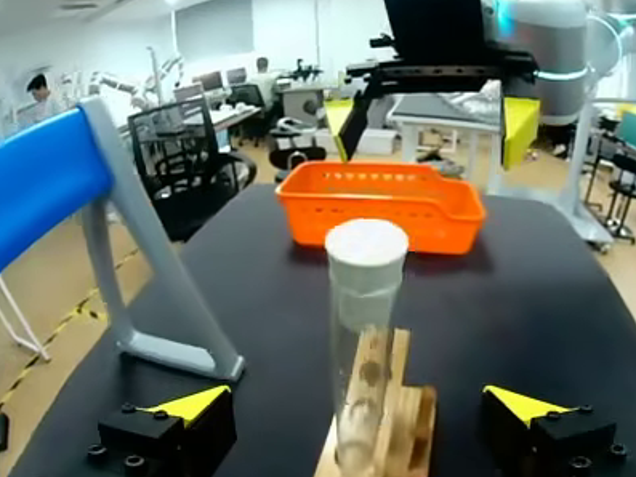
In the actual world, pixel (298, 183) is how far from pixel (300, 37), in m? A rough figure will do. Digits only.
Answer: 5.1
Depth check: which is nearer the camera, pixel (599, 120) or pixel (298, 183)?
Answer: pixel (298, 183)
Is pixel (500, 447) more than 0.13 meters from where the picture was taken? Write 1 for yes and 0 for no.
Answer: 0
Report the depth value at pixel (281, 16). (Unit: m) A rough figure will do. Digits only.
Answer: 4.5
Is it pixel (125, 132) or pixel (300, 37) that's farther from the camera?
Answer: pixel (300, 37)
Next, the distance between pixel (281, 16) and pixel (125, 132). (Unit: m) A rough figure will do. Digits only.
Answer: 3.4
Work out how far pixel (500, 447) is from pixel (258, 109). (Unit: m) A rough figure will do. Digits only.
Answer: 2.4
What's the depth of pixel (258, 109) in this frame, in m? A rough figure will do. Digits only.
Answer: 2.2
